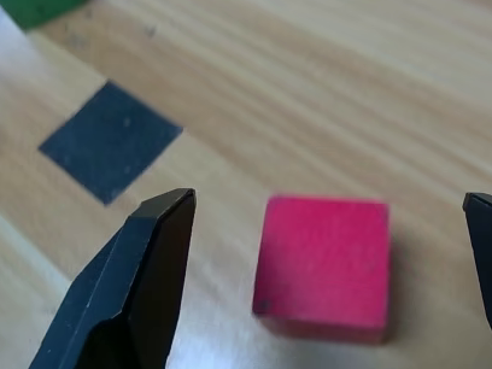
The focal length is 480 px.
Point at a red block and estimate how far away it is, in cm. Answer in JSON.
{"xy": [323, 263], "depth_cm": 14.1}
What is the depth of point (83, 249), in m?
0.202
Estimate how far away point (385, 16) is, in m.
0.240
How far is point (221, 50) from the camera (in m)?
0.250
